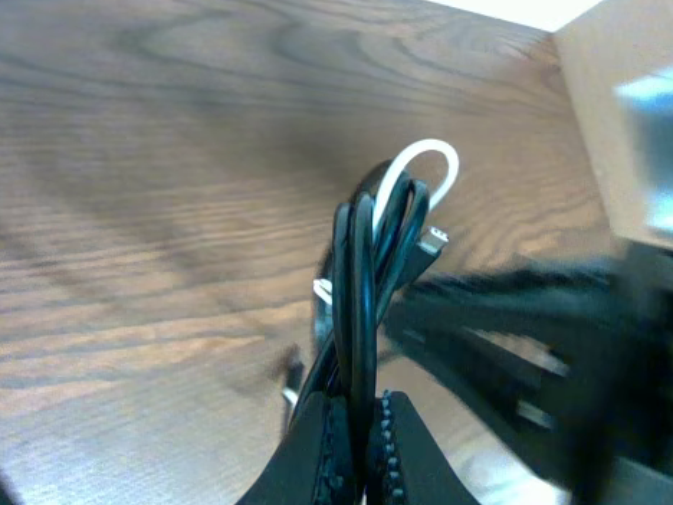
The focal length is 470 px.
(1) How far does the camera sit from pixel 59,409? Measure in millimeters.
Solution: 292 mm
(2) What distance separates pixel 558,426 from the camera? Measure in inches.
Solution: 5.7 in
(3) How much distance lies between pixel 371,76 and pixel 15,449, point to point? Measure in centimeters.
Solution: 44.3 cm
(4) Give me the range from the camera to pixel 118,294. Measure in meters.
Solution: 0.324 m
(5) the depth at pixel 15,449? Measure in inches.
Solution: 10.9 in
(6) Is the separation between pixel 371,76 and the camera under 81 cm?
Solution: Yes
